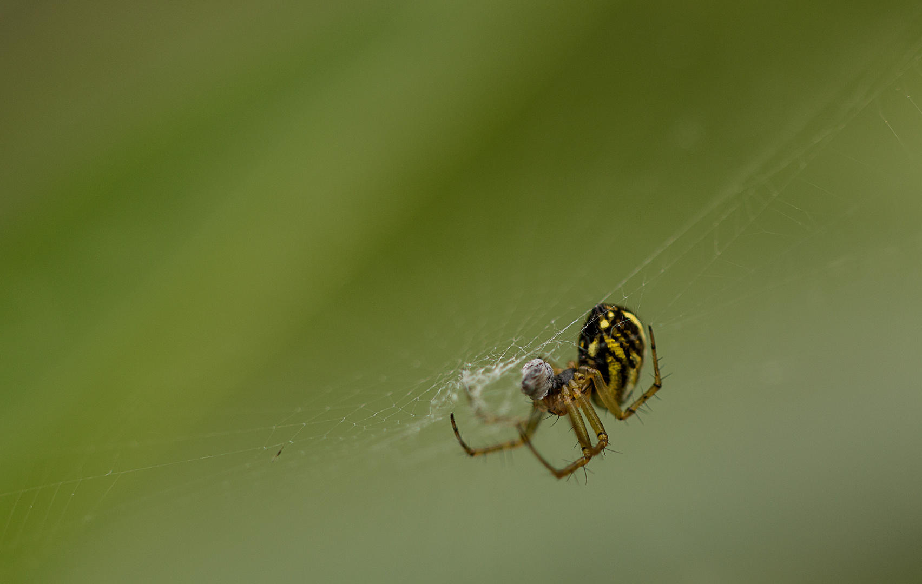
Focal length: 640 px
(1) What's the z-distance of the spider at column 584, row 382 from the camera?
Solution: 3.8 cm.
